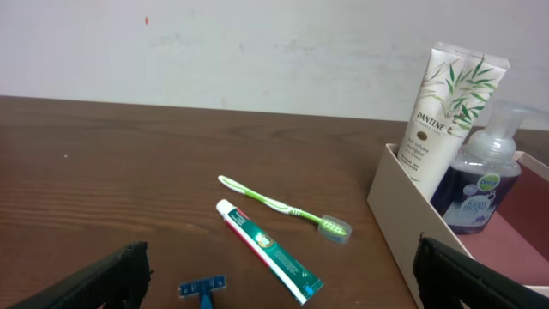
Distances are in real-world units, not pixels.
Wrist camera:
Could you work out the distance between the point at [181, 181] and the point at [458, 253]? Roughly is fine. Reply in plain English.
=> Best guess: 36 centimeters.
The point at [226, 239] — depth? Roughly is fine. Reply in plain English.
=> Close to 31 centimeters.
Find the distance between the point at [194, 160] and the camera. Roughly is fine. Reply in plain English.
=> Estimated at 43 centimeters.
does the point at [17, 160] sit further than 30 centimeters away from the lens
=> yes
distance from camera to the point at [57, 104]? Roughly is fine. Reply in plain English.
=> 56 centimeters, roughly.
